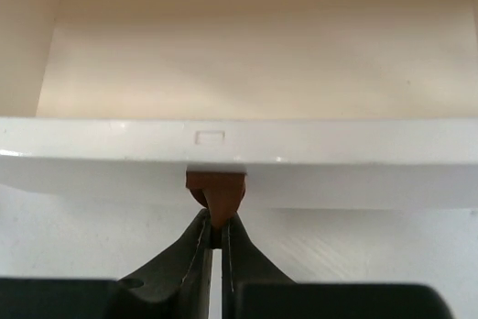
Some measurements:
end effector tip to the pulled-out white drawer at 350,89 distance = 0.10 metres.
